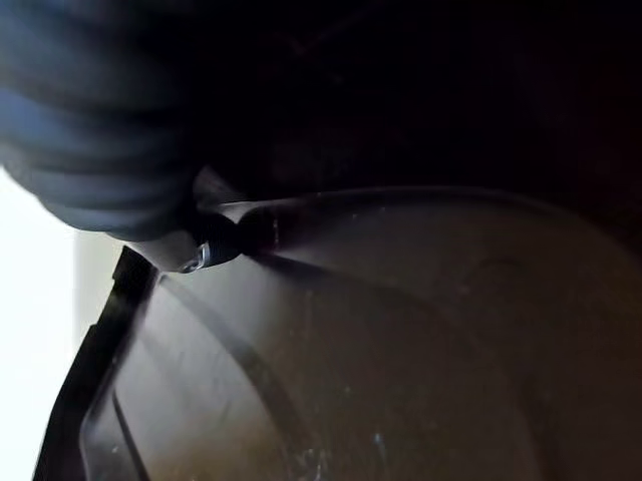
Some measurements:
I'd like to know which is nearer the camera: the surface at (586, 134) or the surface at (348, 364). Reply in plain English.
Answer: Pretty sure it's the surface at (586, 134).
Find the depth of the surface at (401, 424). Reply in plain English.
Answer: It's roughly 8.0 cm from the lens.
Is the surface at (368, 337) set back farther from the camera than the surface at (597, 303)?
Answer: yes
Tell me the distance from the camera to the surface at (40, 176). Reply in plain English.
Answer: 6.1 cm from the camera.
distance camera the surface at (477, 329)
Reply in plain English.
Answer: Maybe 7.5 cm.
distance the surface at (348, 364) and the surface at (586, 134)
Reply in plain English.
Answer: That's roughly 7.7 cm.
How much is the distance from the surface at (477, 329) to the surface at (597, 303)? Reply in plain English.
Answer: The distance is about 2.3 cm.
